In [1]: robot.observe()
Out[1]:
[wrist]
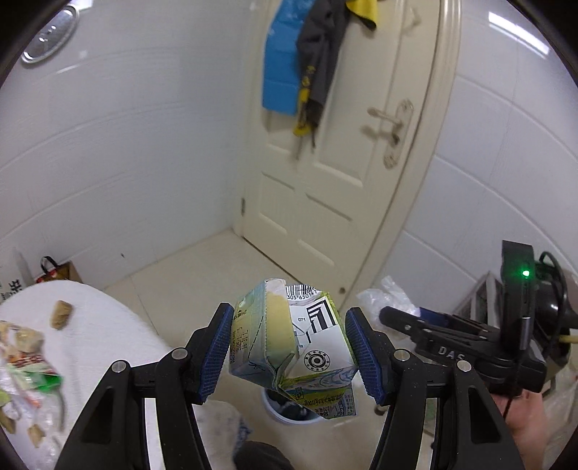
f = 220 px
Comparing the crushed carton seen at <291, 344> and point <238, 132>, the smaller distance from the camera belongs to the crushed carton seen at <291, 344>.
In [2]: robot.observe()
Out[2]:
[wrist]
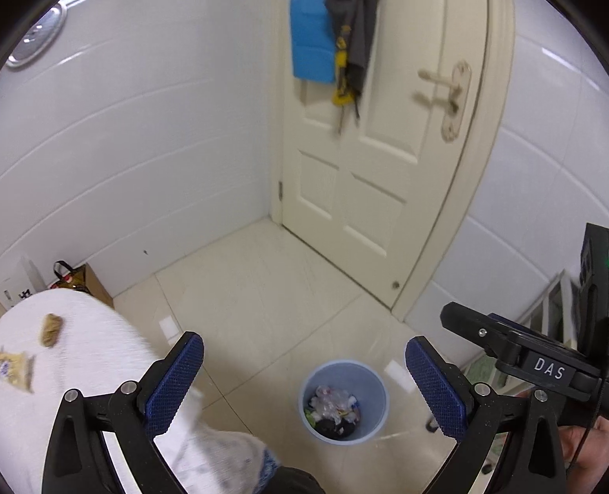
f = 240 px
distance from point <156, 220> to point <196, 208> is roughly 151 mm
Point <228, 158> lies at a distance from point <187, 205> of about 212 mm.
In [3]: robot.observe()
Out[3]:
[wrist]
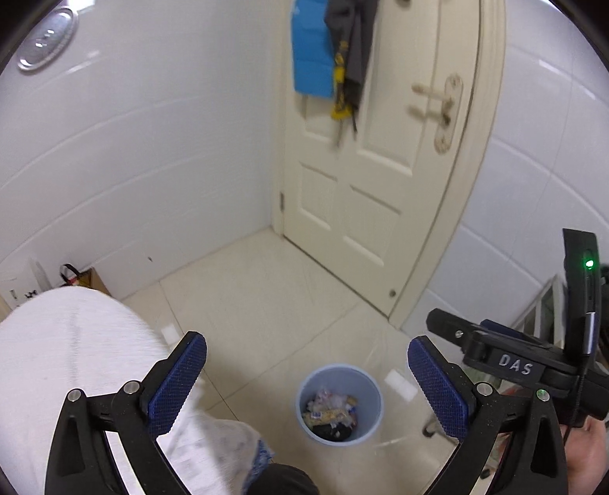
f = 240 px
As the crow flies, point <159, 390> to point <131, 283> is 1006 mm.
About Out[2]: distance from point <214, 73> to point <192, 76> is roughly 69 mm
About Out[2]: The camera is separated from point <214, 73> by 562 mm.
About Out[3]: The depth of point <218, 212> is 870 mm.
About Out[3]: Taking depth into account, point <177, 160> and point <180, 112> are 165 mm apart.
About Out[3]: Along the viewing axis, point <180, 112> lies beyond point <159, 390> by 553 mm.
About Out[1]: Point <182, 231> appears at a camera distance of 911 mm.
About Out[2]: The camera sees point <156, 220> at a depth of 729 mm.
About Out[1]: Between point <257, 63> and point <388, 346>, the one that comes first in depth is point <388, 346>.
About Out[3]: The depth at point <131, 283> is 815 mm.
